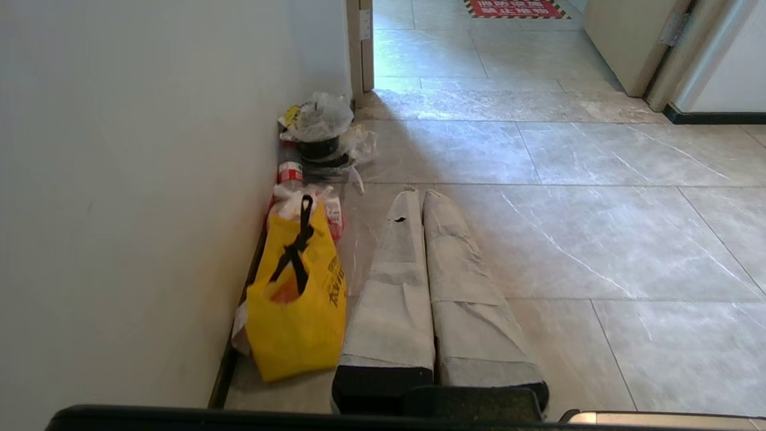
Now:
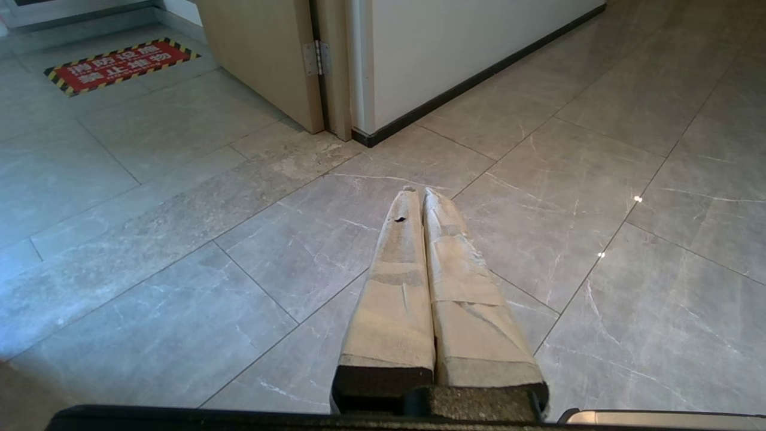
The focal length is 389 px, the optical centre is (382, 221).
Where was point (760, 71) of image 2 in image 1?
out of view
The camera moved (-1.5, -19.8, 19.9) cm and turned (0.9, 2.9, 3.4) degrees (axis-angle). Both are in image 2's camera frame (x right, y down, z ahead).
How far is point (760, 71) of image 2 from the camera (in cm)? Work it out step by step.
In image 1: out of view, so can't triangulate
Depth by eye ≈ 180.2 cm
